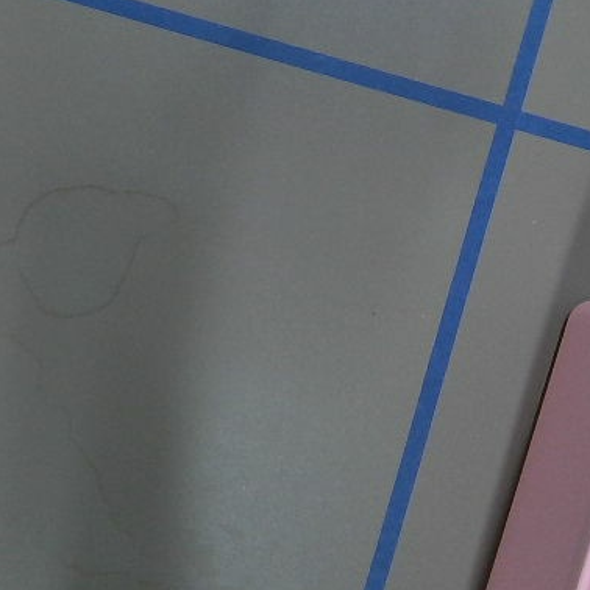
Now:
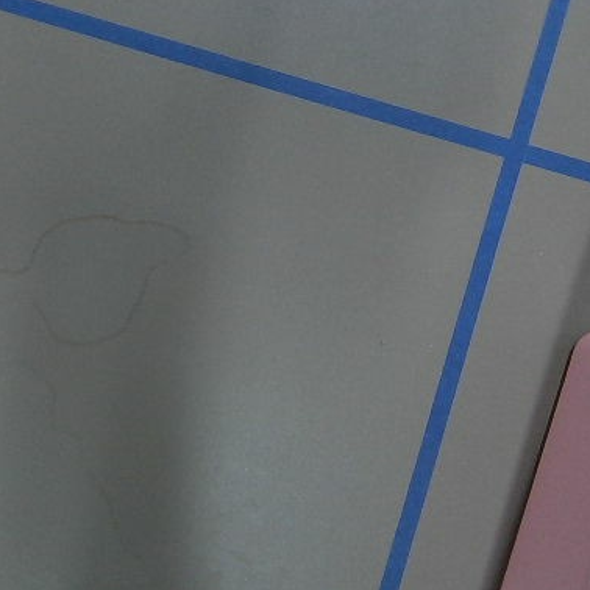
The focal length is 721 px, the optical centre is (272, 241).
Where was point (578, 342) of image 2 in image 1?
[573, 310]
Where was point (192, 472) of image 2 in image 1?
[182, 445]
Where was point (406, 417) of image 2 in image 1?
[398, 388]
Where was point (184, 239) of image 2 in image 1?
[172, 209]
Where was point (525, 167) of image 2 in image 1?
[518, 134]
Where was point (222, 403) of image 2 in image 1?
[212, 375]
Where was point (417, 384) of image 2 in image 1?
[409, 355]
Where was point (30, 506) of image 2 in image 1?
[18, 480]
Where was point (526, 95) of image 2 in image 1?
[519, 61]
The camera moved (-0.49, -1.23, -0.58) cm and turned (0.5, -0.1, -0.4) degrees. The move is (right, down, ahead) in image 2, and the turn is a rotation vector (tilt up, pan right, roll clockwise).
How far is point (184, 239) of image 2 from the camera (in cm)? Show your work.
Same point in image 1: (172, 209)
Lens distortion: small
With the camera's turn undone = (172, 209) rotated by (-0.5, 0.1, 0.4) degrees = (174, 215)
Shift in y = 215 - 239 = -24 px
Pixels from centre = 215 - 241 = -26 px
Depth = (focal length × move down - pixels from centre × move ahead) / shift = (721 × (-1.23) - (-26) × (-0.58)) / (-24) = (-886.83 - 15.08) / (-24) = -901.91 / (-24) = 37.6 cm
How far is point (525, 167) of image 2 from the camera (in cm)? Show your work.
Same point in image 1: (518, 134)
Lens distortion: small
With the camera's turn undone = (518, 134) rotated by (-0.5, 0.1, 0.4) degrees = (520, 142)
Shift in y = 142 - 167 = -25 px
Pixels from centre = 142 - 241 = -99 px
Depth = (focal length × move down - pixels from centre × move ahead) / shift = (721 × (-1.23) - (-99) × (-0.58)) / (-25) = (-886.83 - 57.42) / (-25) = -944.25 / (-25) = 37.8 cm
